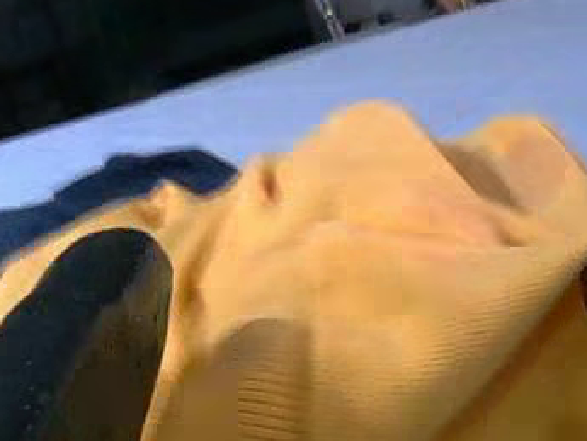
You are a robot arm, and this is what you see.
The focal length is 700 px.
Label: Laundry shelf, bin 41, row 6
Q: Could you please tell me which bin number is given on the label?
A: The label gives bin 41.
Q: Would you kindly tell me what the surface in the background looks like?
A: It is a plain, pale blue surface with a dark area beyond its edge.
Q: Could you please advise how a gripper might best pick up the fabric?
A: Gently pinch a raised fold.
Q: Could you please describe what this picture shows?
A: It is a slightly blurry close-up of rumpled yellow-orange ribbed fabric on a pale blue surface, with a dark rounded shape at the lower left.
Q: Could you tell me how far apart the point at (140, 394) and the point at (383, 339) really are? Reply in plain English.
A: A string stretched from the point at (140, 394) to the point at (383, 339) would measure 1.4 inches.
